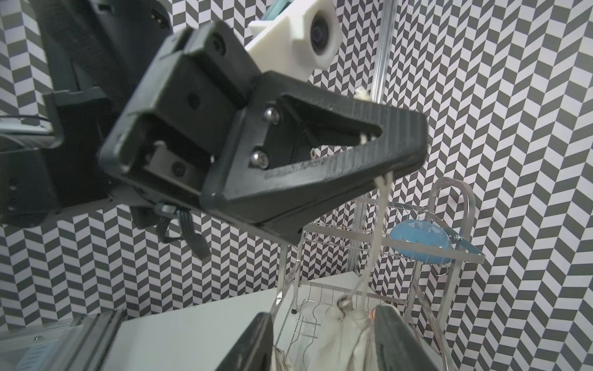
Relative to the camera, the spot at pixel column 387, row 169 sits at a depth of 7.3 centimeters.
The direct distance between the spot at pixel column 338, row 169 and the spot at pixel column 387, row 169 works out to 1.7 centimeters.
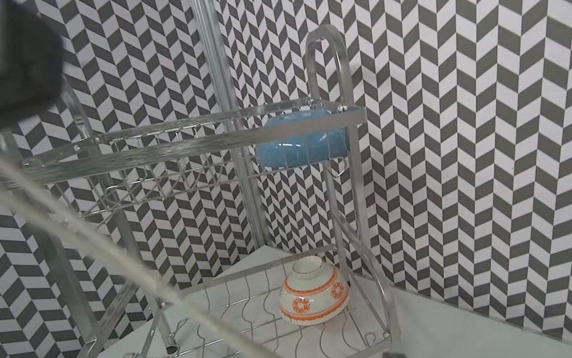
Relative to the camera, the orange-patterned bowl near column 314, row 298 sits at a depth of 46.4 centimeters.
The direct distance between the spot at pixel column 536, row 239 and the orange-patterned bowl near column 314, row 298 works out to 30.7 centimeters.
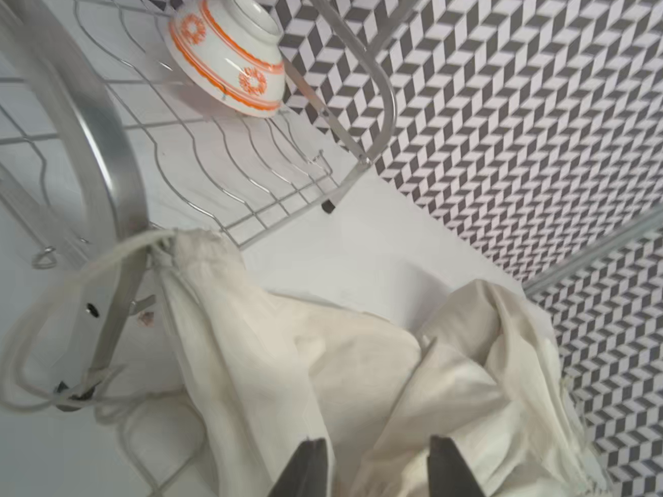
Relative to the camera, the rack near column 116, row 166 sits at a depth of 10.8 centimeters.
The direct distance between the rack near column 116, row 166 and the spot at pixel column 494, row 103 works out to 57.5 centimeters.
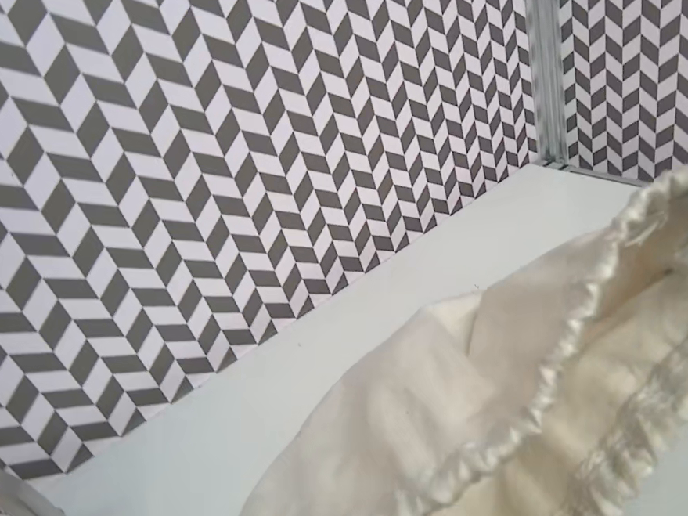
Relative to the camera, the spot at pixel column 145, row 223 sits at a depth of 50.7 centimeters.
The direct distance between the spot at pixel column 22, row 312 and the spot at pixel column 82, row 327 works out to 4.5 centimeters.
